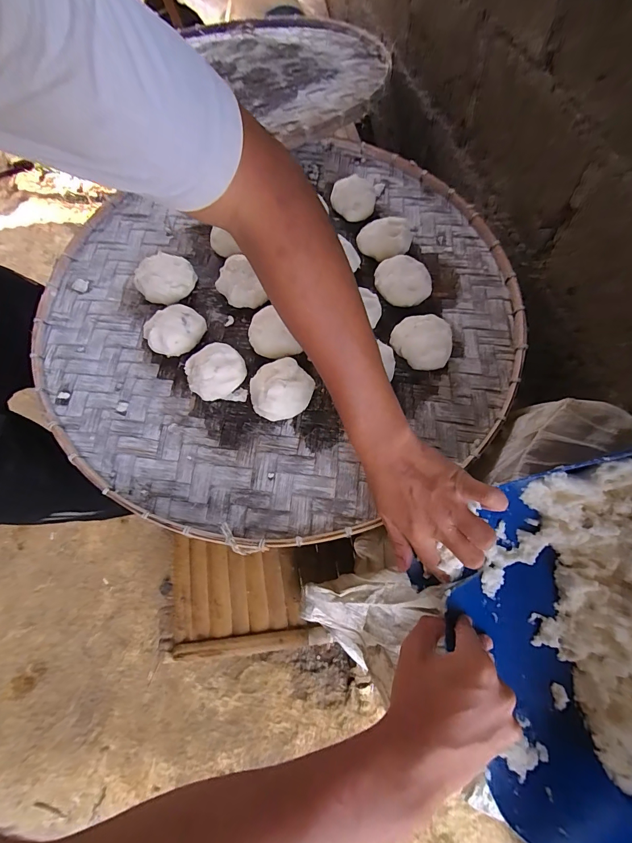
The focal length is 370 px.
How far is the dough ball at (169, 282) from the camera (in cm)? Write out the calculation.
Opposite edges: (133, 278), (197, 278)
Actual size: about 10.1 cm
Size in pixels = 197 - 133 = 64 px
Depth = focal length * actual size / size in pixels = 370 * 10.1 / 64 = 58.4 cm
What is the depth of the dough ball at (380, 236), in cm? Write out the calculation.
Opposite edges: (355, 239), (412, 239)
Actual size: about 9.5 cm
Size in pixels = 412 - 355 = 57 px
Depth = focal length * actual size / size in pixels = 370 * 9.5 / 57 = 61.7 cm
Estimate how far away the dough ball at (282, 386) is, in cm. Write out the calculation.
Opposite edges: (249, 387), (315, 387)
Actual size: about 8.8 cm
Size in pixels = 315 - 249 = 66 px
Depth = focal length * actual size / size in pixels = 370 * 8.8 / 66 = 49.3 cm
